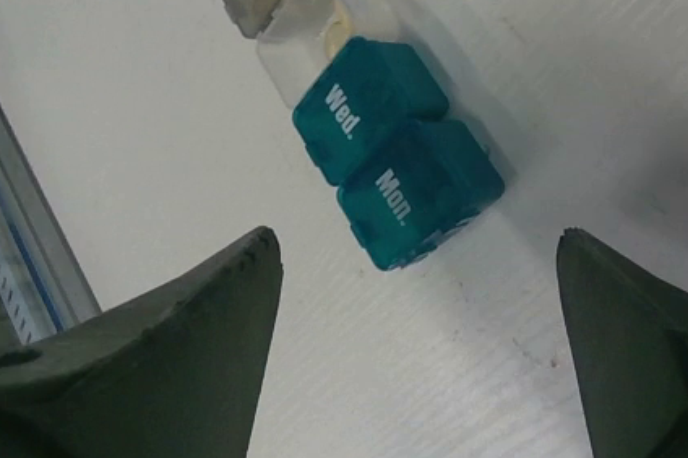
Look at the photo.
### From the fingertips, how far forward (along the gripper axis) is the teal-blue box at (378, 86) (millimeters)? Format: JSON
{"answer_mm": 42}

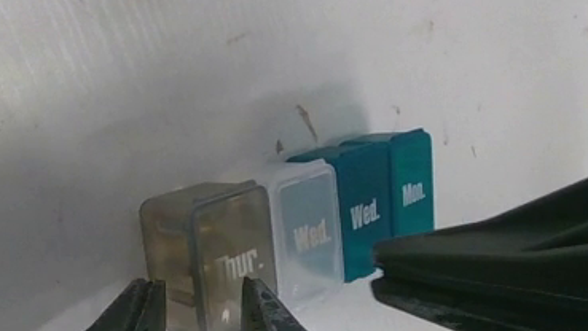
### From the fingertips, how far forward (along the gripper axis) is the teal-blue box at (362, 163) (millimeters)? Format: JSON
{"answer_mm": 51}

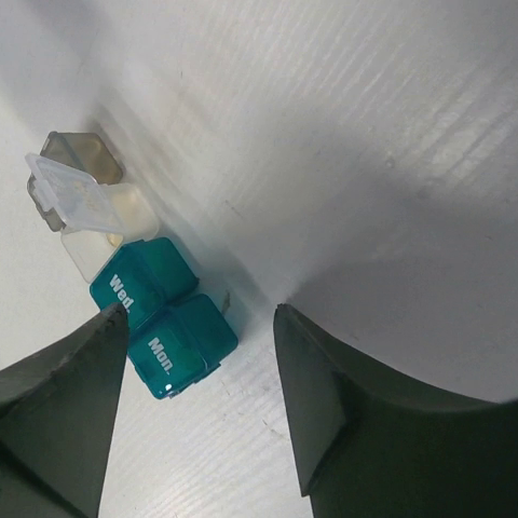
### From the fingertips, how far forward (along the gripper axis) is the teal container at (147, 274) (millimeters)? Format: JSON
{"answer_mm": 16}

